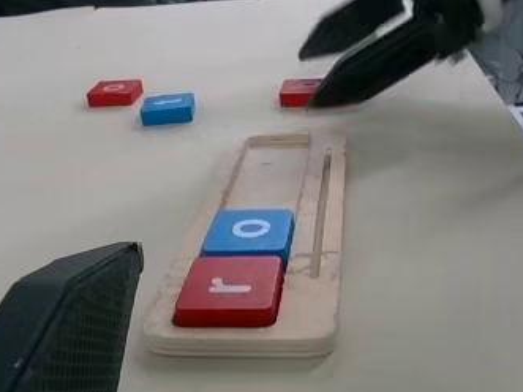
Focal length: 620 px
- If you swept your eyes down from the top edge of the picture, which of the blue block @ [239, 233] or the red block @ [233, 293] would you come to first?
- The blue block
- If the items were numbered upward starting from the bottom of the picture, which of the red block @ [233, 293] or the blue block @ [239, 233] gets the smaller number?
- The red block
